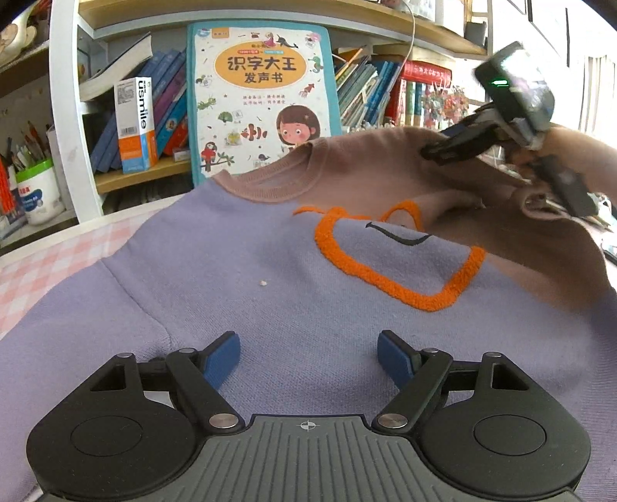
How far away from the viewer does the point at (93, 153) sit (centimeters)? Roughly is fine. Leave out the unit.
34

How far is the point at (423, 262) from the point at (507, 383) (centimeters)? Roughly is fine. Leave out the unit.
14

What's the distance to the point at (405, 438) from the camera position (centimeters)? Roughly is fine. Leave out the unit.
5

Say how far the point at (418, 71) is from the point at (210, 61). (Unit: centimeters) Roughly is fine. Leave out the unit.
51

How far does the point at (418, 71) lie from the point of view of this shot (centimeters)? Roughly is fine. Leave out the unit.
56

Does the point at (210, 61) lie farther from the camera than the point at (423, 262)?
Yes

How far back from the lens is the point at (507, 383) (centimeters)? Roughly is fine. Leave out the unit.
7

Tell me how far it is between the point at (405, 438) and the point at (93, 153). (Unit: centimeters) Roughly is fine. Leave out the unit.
52

